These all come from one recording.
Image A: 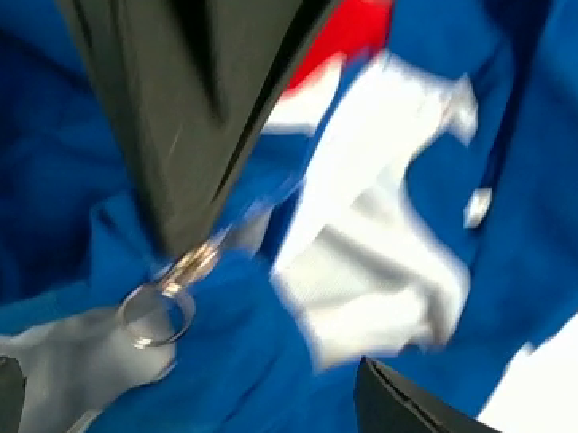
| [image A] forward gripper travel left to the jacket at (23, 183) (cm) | 14 |
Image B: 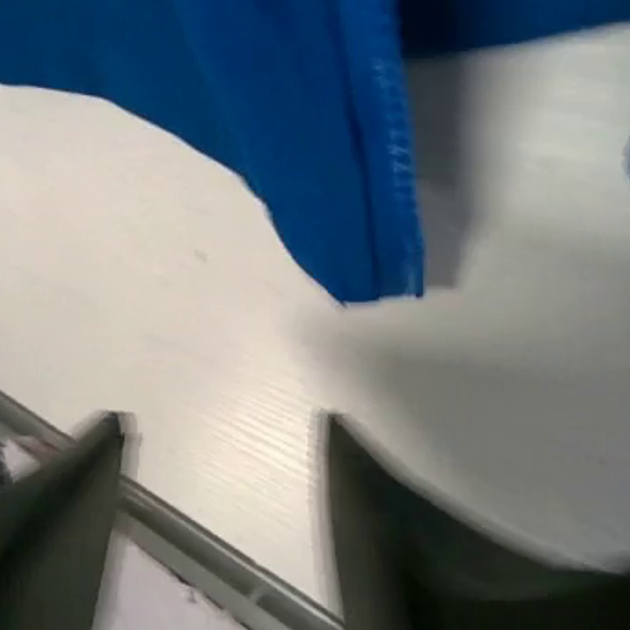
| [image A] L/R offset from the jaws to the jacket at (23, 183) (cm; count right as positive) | -8 |
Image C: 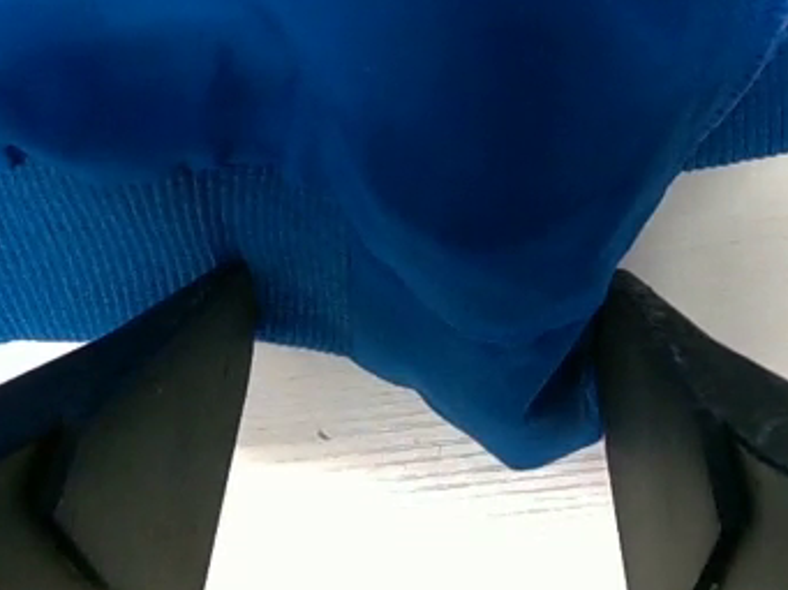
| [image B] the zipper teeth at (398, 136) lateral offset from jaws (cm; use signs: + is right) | 3 |
